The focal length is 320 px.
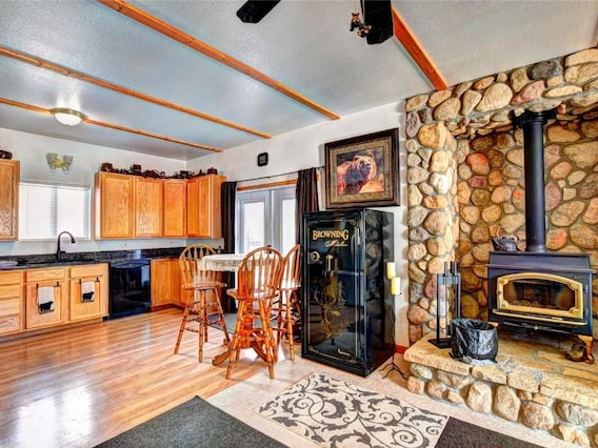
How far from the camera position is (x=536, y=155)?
108 inches

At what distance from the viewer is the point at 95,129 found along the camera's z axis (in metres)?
4.37

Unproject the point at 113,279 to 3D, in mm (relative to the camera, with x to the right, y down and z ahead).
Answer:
(-2786, 831, 4855)

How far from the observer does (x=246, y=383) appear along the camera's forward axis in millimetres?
2803

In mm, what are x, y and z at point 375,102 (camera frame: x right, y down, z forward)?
(827, -1313, 3433)

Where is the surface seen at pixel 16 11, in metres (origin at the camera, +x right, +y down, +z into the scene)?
(-1.74, -1.31, 2.00)

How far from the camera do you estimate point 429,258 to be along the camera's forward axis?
10.4 ft

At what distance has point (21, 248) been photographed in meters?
4.52

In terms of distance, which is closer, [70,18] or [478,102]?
[70,18]

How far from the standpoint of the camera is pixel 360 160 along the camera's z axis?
144 inches

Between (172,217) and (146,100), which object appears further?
(172,217)

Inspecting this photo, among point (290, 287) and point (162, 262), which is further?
point (162, 262)

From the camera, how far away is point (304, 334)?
131 inches

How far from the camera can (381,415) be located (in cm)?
228

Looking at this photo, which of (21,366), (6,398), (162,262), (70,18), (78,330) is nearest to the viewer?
(70,18)

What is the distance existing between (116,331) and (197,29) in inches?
153

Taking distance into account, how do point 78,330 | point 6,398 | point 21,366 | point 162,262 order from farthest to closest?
point 162,262
point 78,330
point 21,366
point 6,398

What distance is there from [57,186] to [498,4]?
18.8ft

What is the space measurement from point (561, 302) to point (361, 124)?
255 cm

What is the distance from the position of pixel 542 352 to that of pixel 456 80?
2443 millimetres

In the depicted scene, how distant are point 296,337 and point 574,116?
3621 mm

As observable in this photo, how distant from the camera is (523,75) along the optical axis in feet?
8.67

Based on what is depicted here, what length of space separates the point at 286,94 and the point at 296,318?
2.52 m
